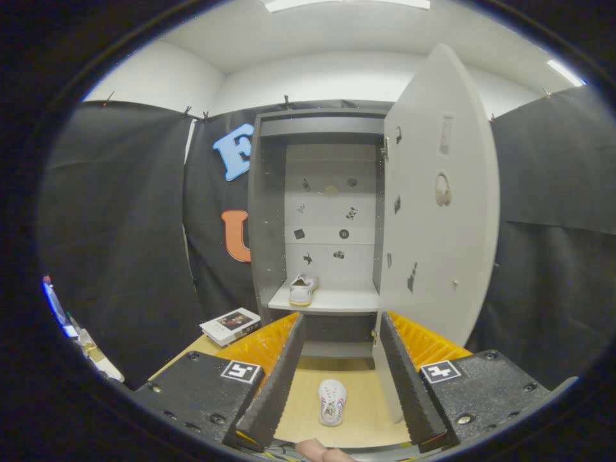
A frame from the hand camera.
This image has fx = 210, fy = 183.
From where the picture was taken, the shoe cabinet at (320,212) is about 807 mm away.
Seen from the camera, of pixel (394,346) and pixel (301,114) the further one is pixel (301,114).
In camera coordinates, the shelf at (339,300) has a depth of 622 mm.
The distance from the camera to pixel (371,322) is 752 mm.
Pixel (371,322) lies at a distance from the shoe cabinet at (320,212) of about 564 mm.
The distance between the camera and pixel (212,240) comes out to 1058 mm.
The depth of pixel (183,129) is 944 mm.
